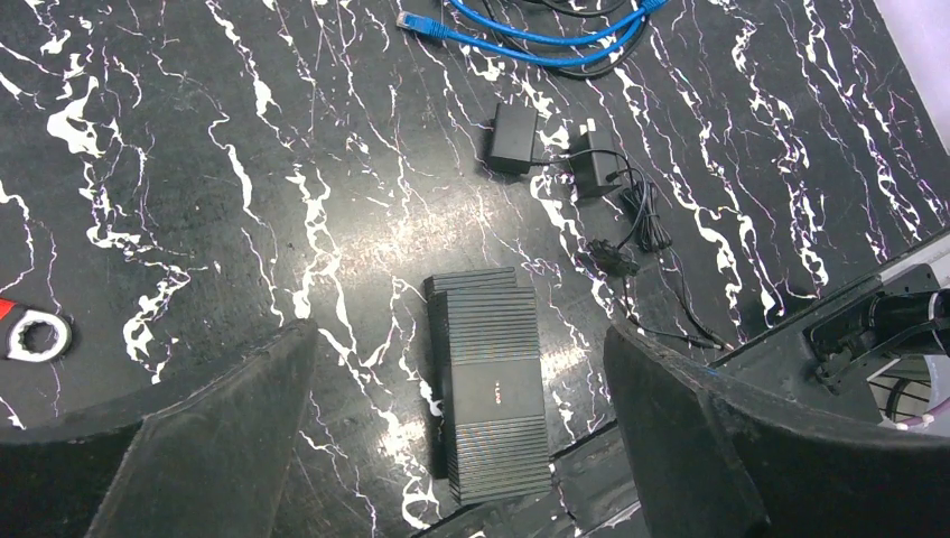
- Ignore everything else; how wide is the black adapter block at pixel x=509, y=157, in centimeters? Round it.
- Something like 3 centimeters.
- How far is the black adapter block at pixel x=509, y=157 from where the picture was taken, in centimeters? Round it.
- 39 centimeters, roughly.
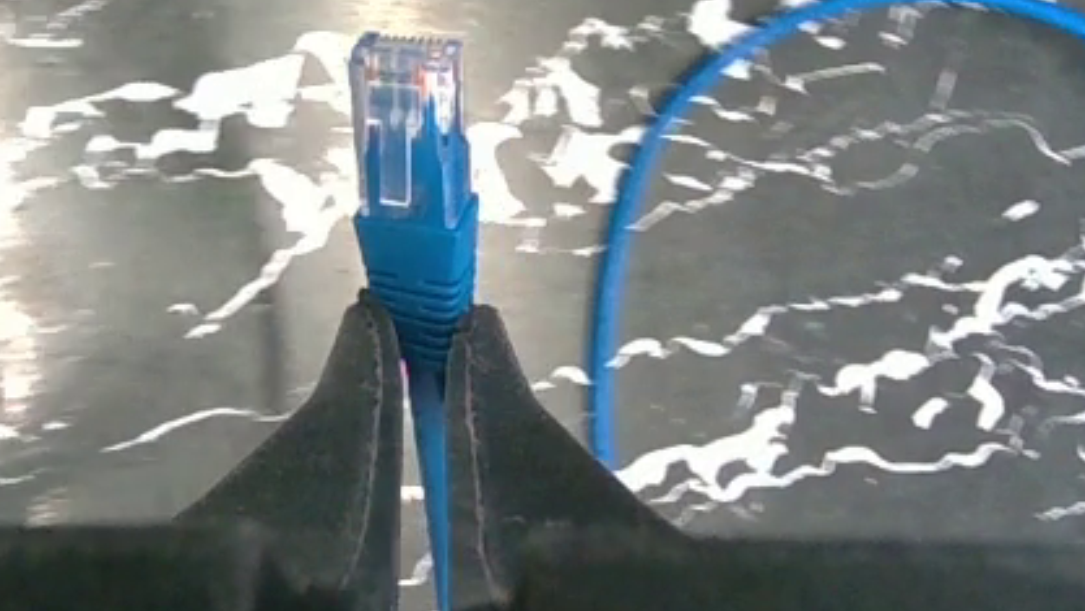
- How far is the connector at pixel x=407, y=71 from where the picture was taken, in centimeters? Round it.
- 12 centimeters, roughly.
